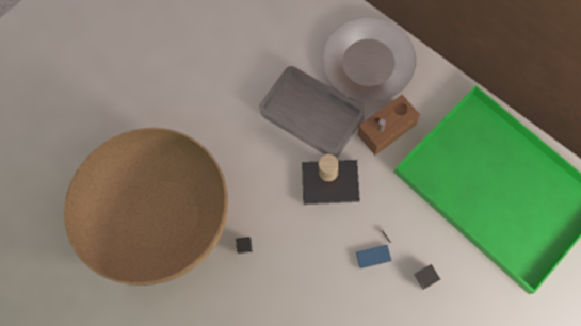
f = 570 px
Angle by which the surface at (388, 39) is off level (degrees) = 23
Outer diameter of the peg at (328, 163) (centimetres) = 3.1
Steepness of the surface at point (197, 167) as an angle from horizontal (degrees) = 46
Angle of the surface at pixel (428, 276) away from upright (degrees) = 89
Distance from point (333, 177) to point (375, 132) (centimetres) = 10.4
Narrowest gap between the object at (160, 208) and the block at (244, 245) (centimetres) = 3.2
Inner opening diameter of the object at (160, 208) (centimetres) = 23.7
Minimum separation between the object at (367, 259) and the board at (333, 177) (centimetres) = 8.2
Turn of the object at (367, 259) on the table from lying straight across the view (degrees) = 12
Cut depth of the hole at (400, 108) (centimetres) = 0.8
